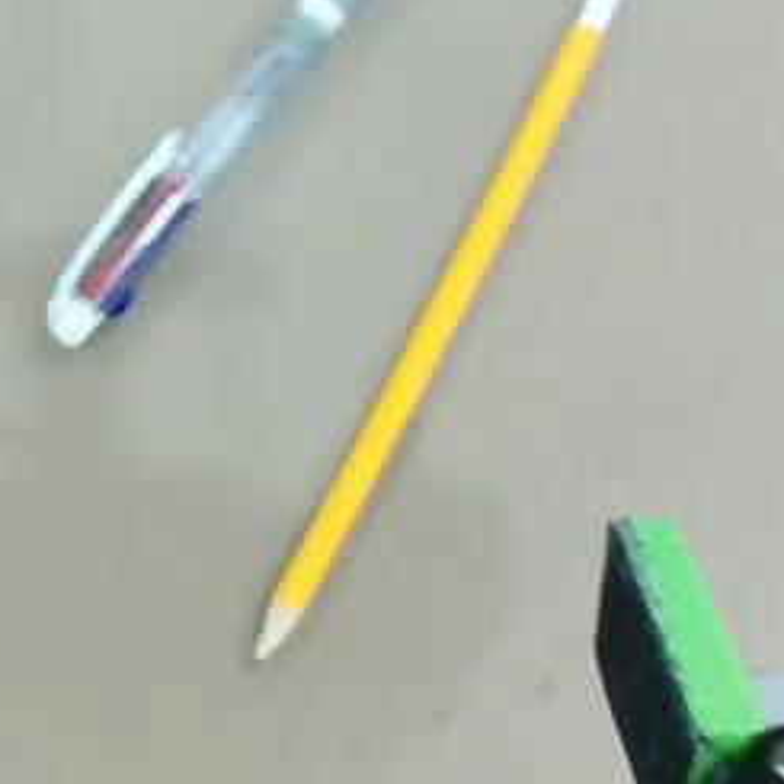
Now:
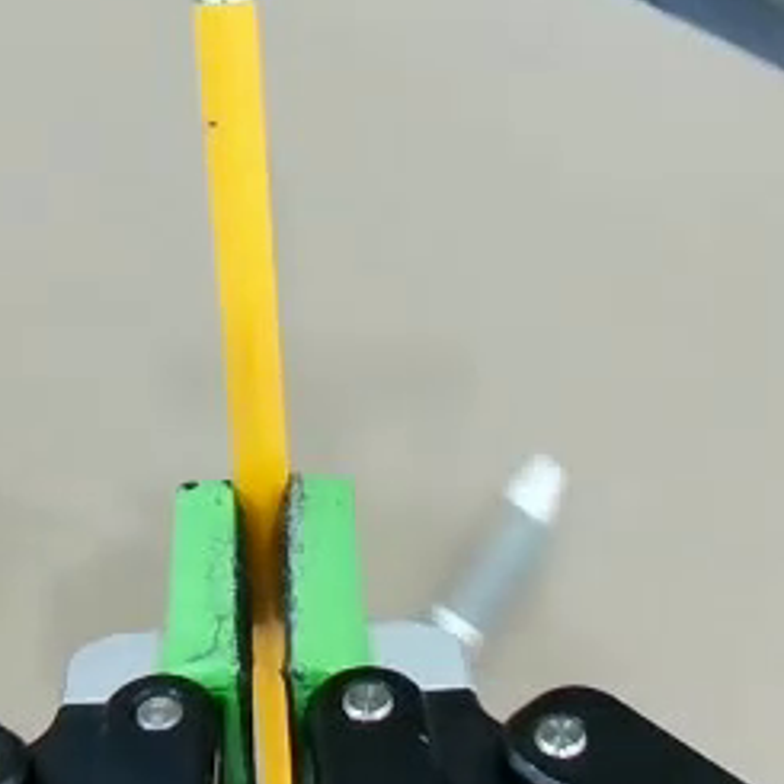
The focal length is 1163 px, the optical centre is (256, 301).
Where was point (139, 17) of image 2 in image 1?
out of view
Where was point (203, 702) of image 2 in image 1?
on the gripper
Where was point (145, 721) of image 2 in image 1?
on the gripper
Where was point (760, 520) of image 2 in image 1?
out of view
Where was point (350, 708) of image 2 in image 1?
on the gripper
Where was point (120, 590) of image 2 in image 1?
out of view
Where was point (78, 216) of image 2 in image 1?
out of view
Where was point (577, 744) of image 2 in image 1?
on the gripper
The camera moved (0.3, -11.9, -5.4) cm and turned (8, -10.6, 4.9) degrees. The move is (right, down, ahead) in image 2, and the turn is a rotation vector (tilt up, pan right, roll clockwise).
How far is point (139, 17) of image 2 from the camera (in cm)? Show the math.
Match in image 1: out of view, so can't triangulate
Depth by eye ≈ 34.7 cm
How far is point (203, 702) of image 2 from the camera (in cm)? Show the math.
Match in image 1: it moves with the camera, so can't triangulate
Depth by eye ≈ 10.2 cm
